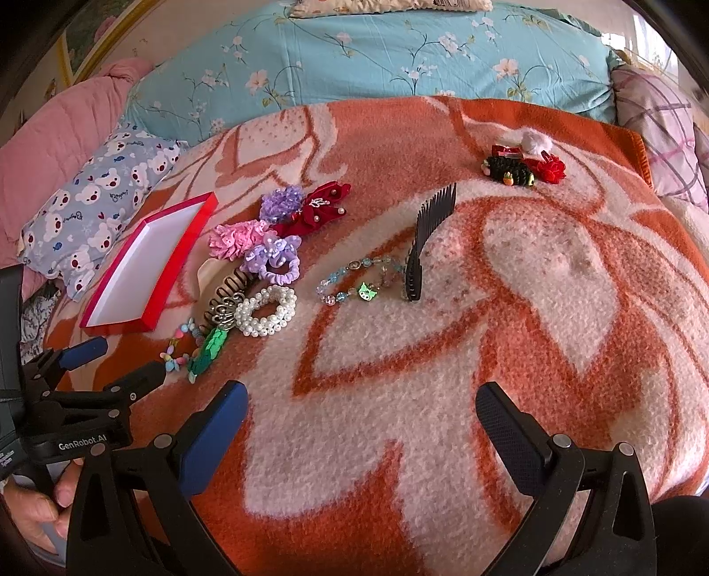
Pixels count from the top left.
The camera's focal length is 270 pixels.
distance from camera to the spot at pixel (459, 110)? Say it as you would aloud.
forty-two centimetres
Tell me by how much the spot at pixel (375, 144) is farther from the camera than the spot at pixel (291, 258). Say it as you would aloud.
fifteen centimetres
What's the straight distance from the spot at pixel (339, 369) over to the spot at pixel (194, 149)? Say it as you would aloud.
seventy-nine centimetres
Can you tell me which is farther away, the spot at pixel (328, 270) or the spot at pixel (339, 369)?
the spot at pixel (328, 270)
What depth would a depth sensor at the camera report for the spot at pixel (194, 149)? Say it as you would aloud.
fifty-nine centimetres
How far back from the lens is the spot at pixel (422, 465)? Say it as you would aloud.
thirteen centimetres
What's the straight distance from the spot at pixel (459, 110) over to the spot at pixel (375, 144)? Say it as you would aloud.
twenty-one centimetres
